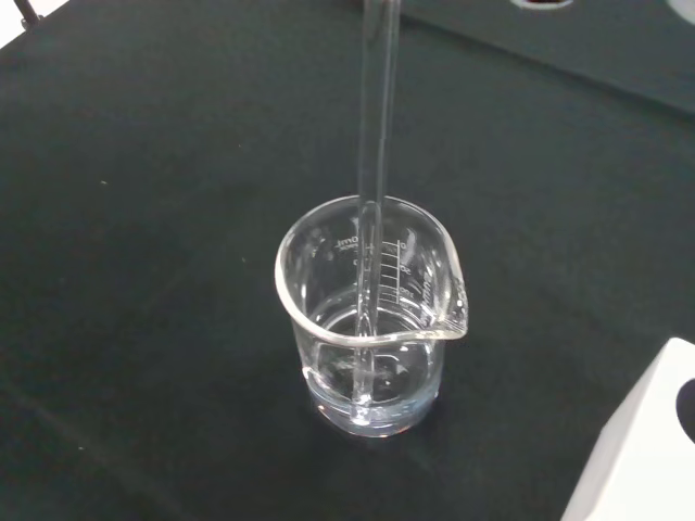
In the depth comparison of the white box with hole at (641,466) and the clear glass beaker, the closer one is the white box with hole.
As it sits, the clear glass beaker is 9.8 cm tall.
